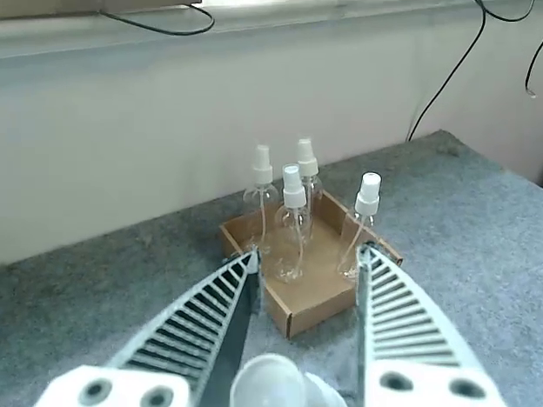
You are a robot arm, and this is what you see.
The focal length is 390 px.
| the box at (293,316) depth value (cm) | 38 |
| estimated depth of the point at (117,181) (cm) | 49 |
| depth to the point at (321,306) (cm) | 40 |
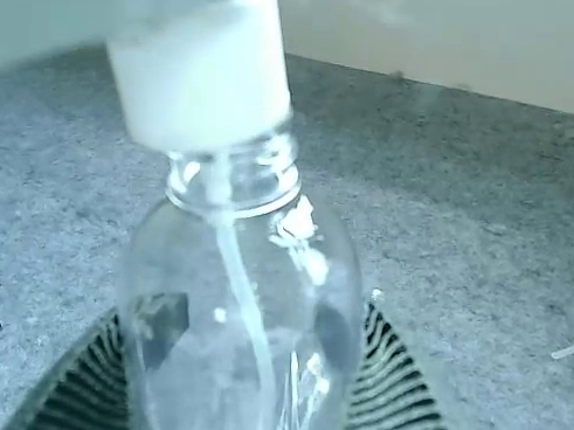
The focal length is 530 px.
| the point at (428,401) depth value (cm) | 8 |
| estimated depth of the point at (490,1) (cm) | 43 |
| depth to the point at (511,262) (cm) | 32 |
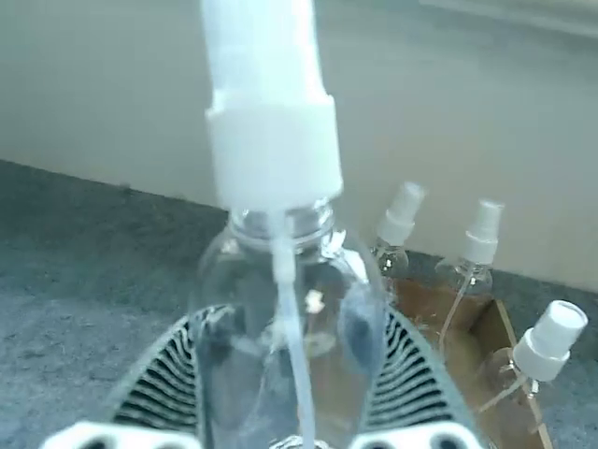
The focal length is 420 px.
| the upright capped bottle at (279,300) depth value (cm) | 8 |
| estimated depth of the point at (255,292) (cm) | 8 |
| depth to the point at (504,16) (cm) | 31 |
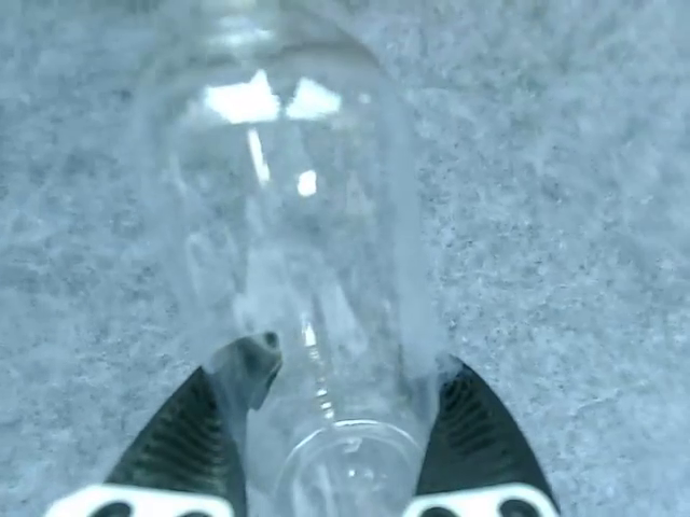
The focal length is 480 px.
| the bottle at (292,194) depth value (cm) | 15 |
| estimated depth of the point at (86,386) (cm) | 16 |
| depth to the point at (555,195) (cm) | 16 |
